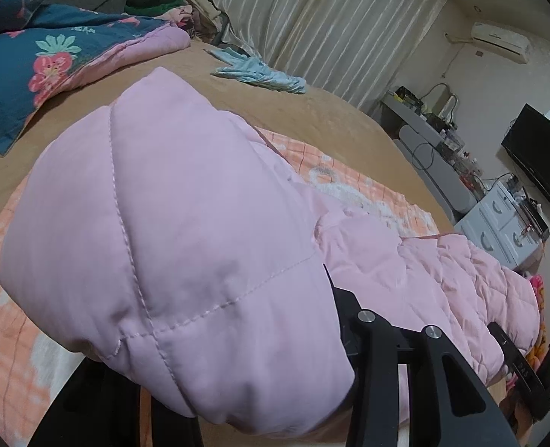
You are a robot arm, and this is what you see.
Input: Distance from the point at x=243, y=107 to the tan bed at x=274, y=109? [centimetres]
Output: 13.0 cm
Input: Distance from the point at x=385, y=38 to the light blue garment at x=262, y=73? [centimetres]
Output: 210.5 cm
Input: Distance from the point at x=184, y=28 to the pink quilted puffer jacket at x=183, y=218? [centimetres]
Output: 201.5 cm
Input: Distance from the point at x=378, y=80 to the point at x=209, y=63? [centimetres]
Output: 221.6 cm
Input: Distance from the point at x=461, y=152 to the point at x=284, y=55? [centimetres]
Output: 205.0 cm
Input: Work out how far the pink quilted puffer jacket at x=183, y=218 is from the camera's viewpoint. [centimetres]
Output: 5.4 cm
